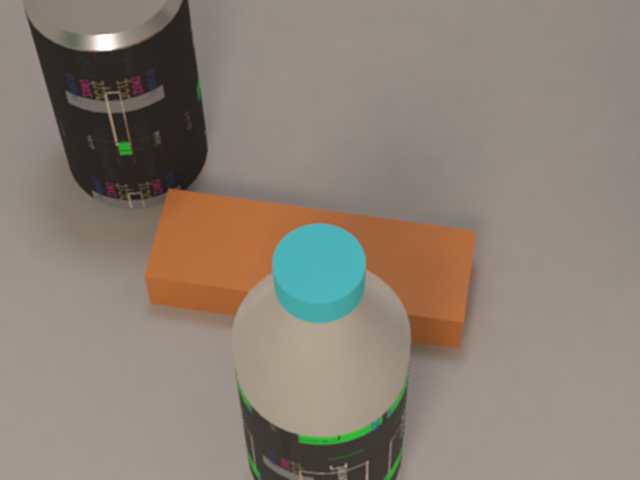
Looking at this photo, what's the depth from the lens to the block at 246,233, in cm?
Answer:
63.5
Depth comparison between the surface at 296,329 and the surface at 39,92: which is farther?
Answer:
surface at 39,92
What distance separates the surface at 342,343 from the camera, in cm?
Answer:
47.7
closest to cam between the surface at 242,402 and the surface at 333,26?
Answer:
surface at 242,402
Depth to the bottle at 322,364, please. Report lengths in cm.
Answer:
47.9
